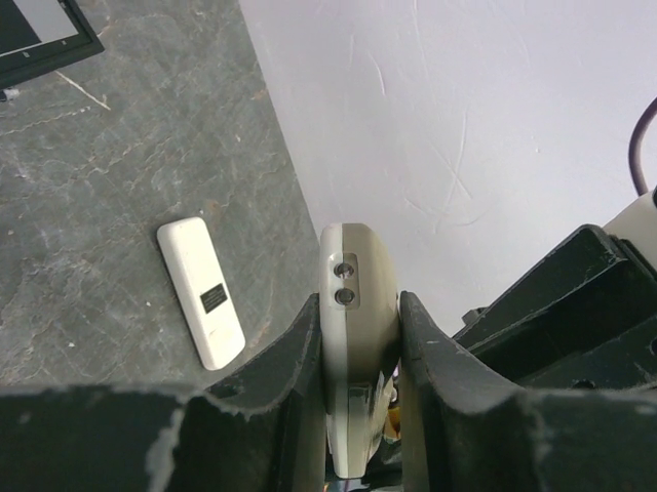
- What is the true 3D distance from the remote control located at (358, 297) to pixel (317, 174)? In centimetres, please. Roughly is fine.
- 63cm
- What is the true 3D distance from pixel (394, 73) to pixel (308, 185)? In centimetres, please. Roughly is fine.
- 22cm
- What is the true 3D distance from pixel (582, 417) to pixel (442, 310)? In centimetres, please. Roughly is fine.
- 75cm
- What is the true 3D distance from pixel (379, 95) to pixel (563, 334)? In centimetres, please. Roughly is fine.
- 56cm
- Is the distance from the camera to pixel (394, 73) smaller than the distance from the camera to the remote control located at (358, 297)?
- No
